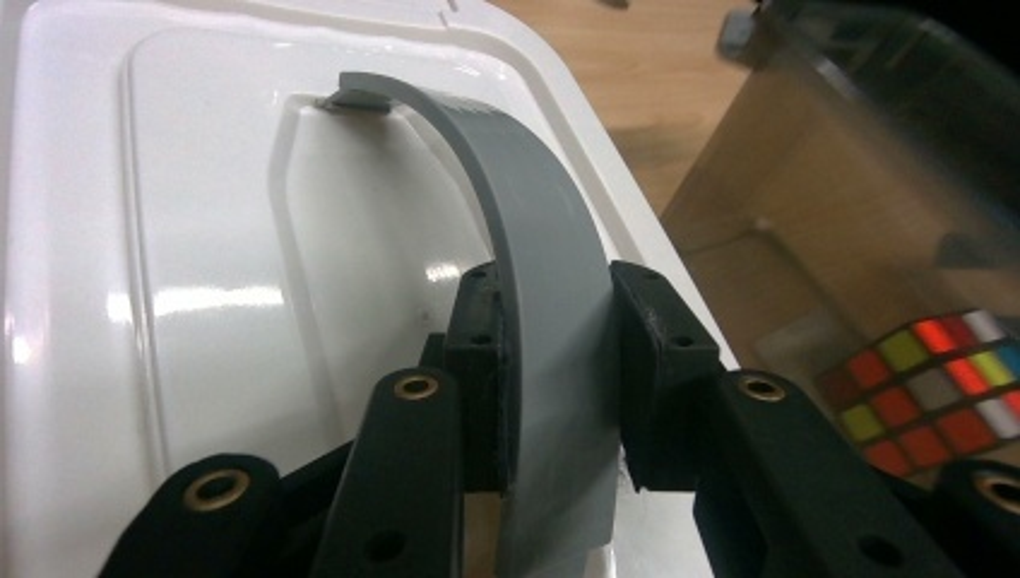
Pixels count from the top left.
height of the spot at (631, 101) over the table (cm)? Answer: 0.0
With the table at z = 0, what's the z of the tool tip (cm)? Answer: 9.7
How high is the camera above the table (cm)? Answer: 18.5
